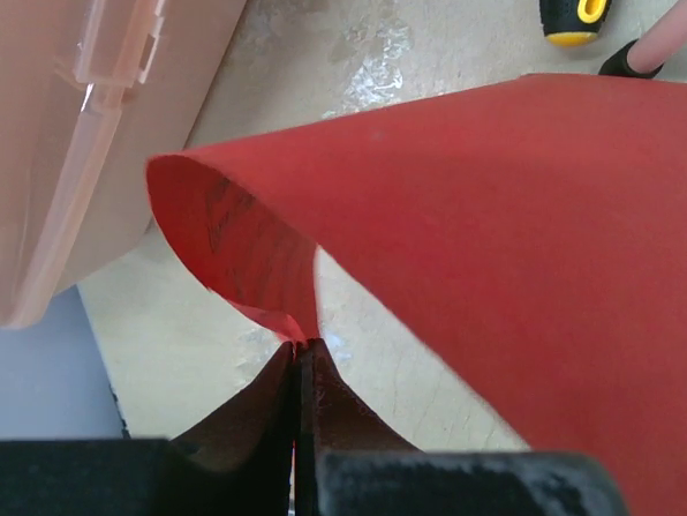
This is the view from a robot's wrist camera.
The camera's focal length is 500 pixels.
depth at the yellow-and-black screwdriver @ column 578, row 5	0.20 meters
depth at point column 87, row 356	0.46 meters
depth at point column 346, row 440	0.08 meters
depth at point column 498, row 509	0.03 meters
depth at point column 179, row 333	0.39 meters
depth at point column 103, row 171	0.24 meters
